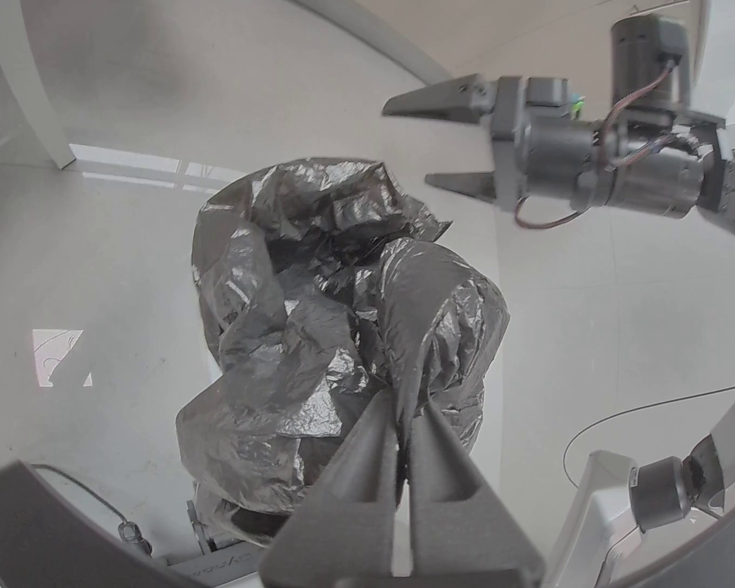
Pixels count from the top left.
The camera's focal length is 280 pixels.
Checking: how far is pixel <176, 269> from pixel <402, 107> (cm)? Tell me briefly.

34.5cm or so.

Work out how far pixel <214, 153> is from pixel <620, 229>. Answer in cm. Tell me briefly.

About 99.6cm apart.

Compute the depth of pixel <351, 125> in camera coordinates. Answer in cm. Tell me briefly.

51.6cm.

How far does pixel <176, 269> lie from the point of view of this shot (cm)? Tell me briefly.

About 33.5cm from the camera.

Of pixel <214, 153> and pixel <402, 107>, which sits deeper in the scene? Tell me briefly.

Looks like pixel <214, 153>.

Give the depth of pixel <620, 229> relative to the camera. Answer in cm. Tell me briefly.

It's roughly 60.1cm from the lens.

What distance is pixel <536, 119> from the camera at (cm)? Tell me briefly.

Depth: 13.7cm.

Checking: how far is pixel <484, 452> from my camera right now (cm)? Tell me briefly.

87.3cm from the camera.

